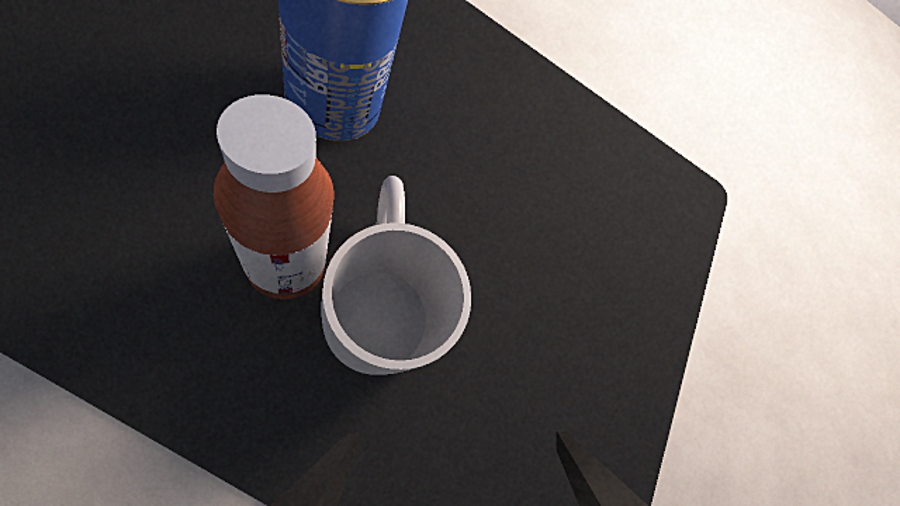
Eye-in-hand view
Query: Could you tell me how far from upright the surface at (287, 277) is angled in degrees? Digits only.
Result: 0
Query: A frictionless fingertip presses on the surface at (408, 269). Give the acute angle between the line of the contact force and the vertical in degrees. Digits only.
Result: 87
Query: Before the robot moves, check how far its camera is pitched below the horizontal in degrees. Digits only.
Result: 64
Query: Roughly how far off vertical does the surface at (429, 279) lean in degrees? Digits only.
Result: 2
